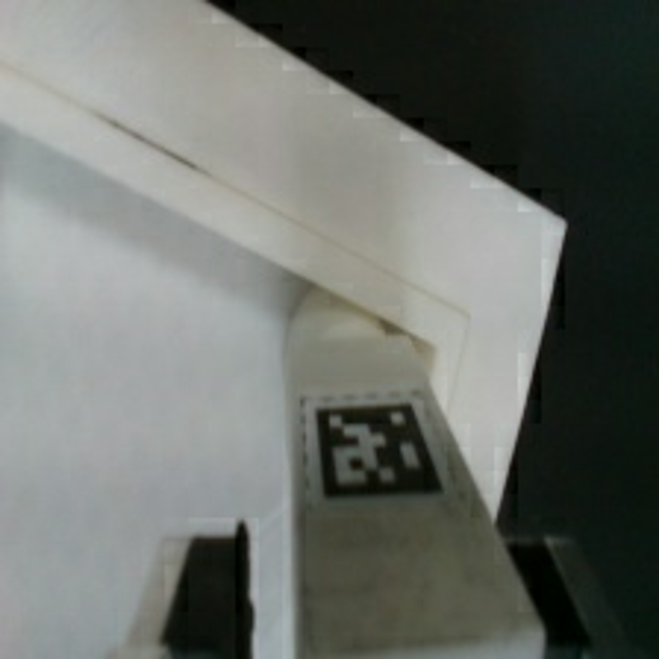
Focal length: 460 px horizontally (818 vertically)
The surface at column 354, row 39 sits 13.5 centimeters from the camera.
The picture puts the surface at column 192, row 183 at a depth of 10.8 centimeters.
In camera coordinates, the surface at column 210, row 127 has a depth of 10.7 centimeters.
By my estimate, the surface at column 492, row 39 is 14.0 centimeters from the camera.
